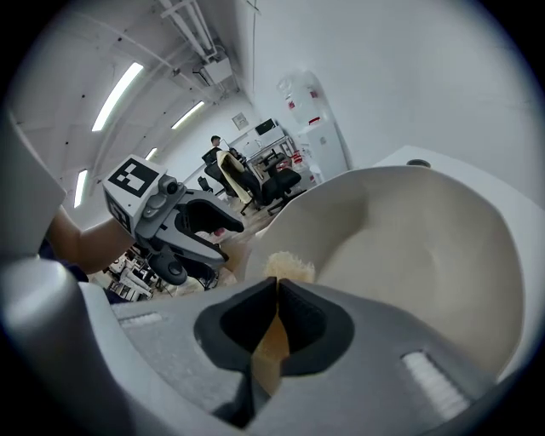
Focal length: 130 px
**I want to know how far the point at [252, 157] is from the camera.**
249.2cm

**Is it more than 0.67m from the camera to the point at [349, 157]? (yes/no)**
yes

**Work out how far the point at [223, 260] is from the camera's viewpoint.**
14.9cm

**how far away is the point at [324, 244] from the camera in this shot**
22.6cm

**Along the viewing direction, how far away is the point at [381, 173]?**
18.1cm

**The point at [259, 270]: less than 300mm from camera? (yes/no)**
yes

